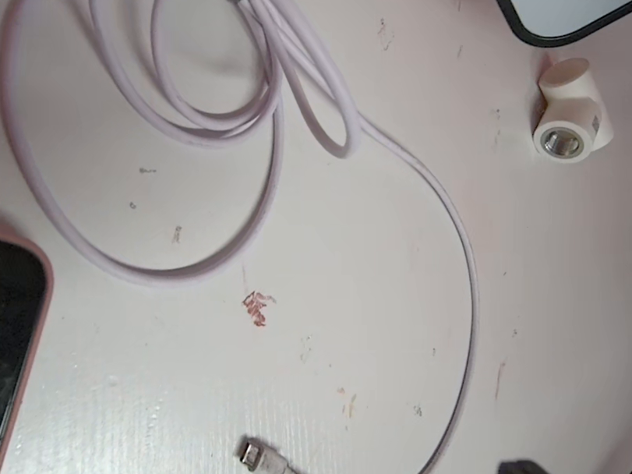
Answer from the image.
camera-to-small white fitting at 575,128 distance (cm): 38.0
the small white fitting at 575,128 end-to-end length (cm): 7.0
